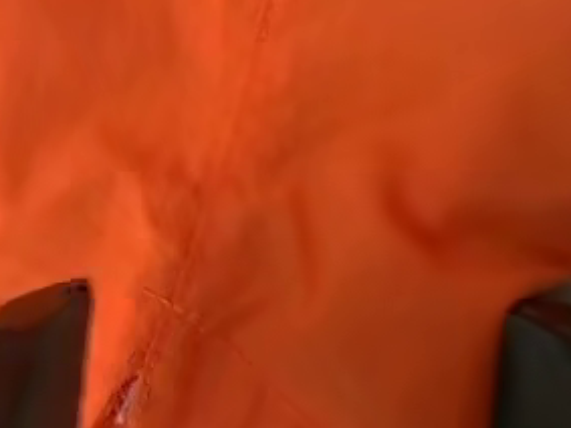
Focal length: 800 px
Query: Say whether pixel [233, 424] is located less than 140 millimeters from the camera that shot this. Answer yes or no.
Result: yes
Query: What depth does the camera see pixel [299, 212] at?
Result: ~101 millimeters
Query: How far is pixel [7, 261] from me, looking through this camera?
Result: ~132 millimeters
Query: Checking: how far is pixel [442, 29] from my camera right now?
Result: ~94 millimeters
